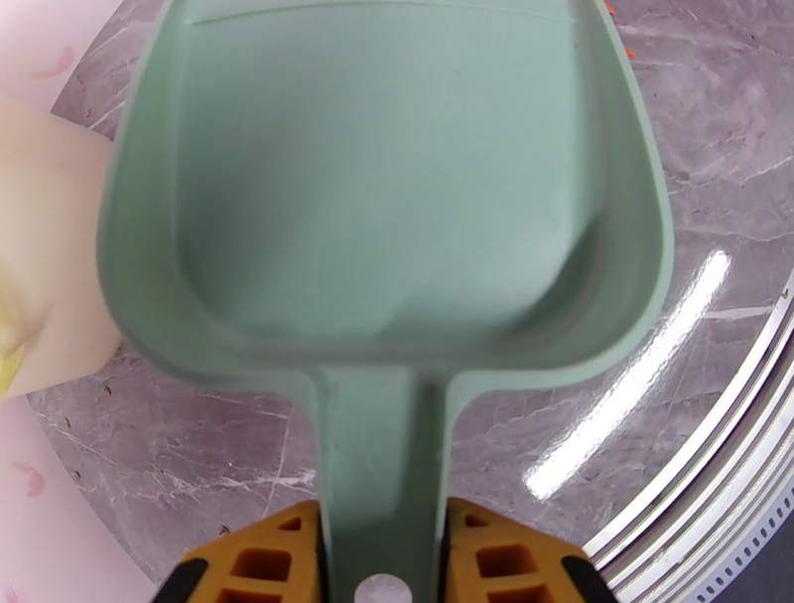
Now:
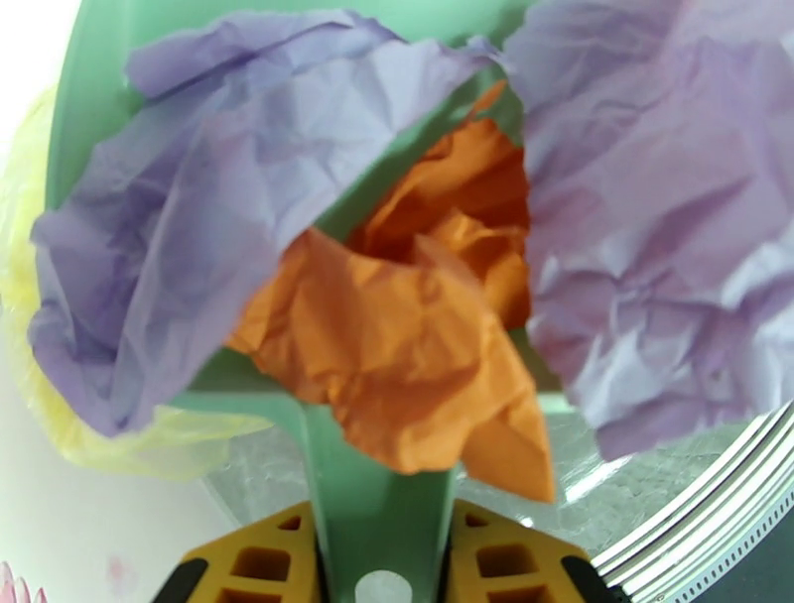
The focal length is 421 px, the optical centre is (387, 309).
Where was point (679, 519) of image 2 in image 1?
[672, 501]
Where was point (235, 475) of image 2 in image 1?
[104, 493]
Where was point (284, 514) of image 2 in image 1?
on the gripper
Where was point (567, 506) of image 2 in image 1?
hidden
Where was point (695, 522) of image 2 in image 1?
[699, 500]
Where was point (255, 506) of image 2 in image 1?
[128, 527]
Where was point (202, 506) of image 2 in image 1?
[94, 531]
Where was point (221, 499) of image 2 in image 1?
[103, 522]
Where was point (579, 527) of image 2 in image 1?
hidden
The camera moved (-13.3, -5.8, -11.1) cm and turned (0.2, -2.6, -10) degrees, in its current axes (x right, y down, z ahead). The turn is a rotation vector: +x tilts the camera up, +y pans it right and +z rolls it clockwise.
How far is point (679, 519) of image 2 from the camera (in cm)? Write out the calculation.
In image 1: (672, 501)
Lens distortion: too large to triangulate
Depth by eye ≈ 31.3 cm
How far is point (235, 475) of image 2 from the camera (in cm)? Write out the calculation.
In image 1: (104, 493)
Lens distortion: too large to triangulate
Depth by eye ≈ 45.4 cm
